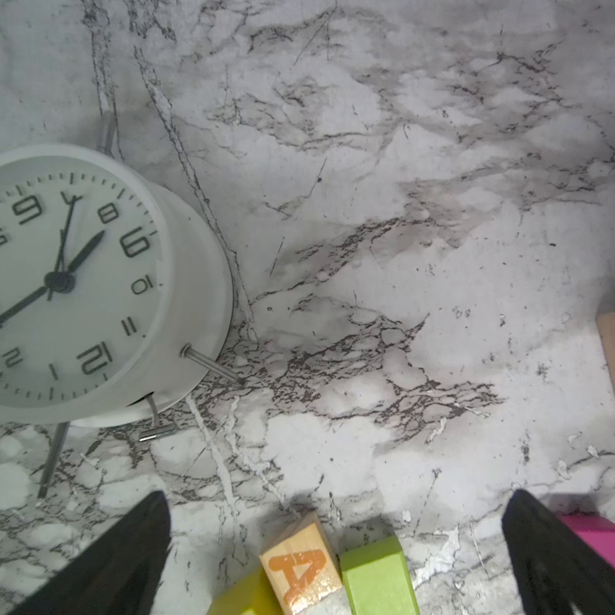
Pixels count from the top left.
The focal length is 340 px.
Measured along the approach axis, the fingertips are short of the green cube @ [372, 567] by 3 cm.
Taken left-right from the claw, the green cube @ [372, 567] is located 2 cm to the right.
The remaining forward travel before the fingers are even with the clock @ [65, 278] is 7 cm.
To point right at the clock @ [65, 278], I need to shift 10 cm to the left and 4 cm up.
